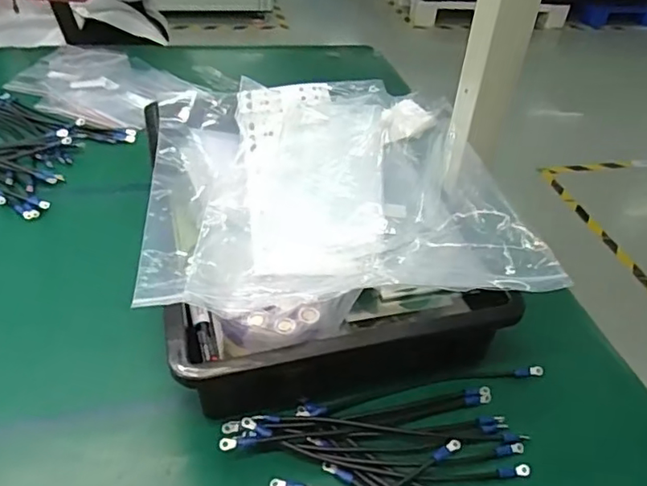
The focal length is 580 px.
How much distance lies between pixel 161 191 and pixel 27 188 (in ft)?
0.75

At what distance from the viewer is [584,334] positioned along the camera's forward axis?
1.775 feet

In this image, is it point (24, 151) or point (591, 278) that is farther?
point (591, 278)

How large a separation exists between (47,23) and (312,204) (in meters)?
0.78

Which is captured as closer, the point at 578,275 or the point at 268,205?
the point at 268,205

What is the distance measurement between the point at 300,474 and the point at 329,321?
11.6 cm

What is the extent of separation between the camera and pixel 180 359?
1.391 feet

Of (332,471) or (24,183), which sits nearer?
(332,471)

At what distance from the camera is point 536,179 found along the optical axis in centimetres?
233.2

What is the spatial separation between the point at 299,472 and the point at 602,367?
0.30 metres

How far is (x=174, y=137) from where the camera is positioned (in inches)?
26.80

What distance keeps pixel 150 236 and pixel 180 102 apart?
0.913ft

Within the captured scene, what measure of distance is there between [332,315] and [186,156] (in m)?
0.30

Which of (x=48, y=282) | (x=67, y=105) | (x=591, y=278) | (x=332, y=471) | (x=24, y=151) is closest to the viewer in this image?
(x=332, y=471)

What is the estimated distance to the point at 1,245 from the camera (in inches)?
24.68

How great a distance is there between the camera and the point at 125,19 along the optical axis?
1.10 meters

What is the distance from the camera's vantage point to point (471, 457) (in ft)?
1.47

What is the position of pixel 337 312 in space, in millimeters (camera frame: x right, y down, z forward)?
(12, 56, 463)

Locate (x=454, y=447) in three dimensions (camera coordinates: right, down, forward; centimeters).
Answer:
(10.2, 15.9, 44.3)

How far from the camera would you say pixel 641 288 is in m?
1.75

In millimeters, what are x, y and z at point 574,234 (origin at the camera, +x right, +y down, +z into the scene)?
(901, -30, 2020)

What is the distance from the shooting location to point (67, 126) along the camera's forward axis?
0.78 meters

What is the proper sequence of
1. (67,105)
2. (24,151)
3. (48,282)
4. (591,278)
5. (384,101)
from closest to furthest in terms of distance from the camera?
(48,282) < (384,101) < (24,151) < (67,105) < (591,278)
